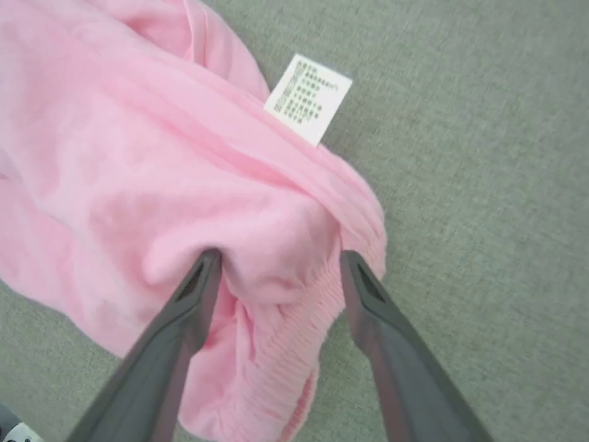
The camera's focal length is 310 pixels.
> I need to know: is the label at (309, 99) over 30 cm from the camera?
no
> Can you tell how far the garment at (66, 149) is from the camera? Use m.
0.14 m
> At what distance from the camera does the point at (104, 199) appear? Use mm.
117 mm
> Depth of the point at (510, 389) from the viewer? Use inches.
5 in
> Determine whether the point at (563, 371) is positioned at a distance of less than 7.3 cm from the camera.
no
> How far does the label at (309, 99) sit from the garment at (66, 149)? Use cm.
11 cm
